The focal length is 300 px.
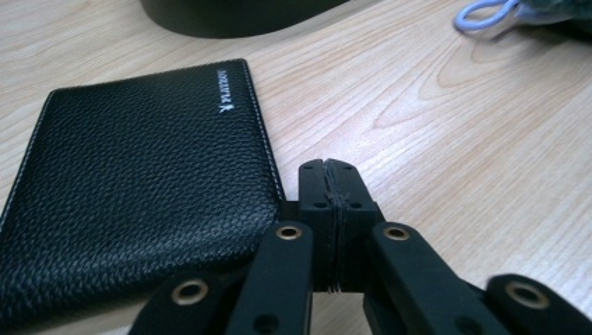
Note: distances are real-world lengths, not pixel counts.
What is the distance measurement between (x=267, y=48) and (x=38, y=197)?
0.439ft

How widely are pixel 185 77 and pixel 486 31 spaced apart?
0.176 meters

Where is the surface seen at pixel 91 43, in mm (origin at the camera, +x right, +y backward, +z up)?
(-131, -192, 79)

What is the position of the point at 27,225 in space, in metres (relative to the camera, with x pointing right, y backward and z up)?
(-0.093, -0.104, -0.020)

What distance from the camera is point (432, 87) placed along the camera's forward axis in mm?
156

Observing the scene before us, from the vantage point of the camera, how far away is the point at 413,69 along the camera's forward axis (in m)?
0.164

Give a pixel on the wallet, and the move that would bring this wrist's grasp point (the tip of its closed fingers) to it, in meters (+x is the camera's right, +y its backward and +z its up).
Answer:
(133,189), offset (-0.070, 0.002, 0.000)

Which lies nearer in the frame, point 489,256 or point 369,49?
point 489,256

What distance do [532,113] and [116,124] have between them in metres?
0.190

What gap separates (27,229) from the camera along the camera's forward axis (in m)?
0.103

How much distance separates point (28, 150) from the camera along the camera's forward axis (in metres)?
0.124

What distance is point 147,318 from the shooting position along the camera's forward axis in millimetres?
50

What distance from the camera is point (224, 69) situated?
0.506ft

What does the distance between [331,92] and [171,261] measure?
0.356ft

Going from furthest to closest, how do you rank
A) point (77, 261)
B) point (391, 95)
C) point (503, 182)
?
point (391, 95) > point (503, 182) > point (77, 261)

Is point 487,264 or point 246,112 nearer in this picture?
point 487,264

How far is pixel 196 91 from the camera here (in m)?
0.143

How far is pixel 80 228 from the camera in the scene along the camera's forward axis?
0.339 feet
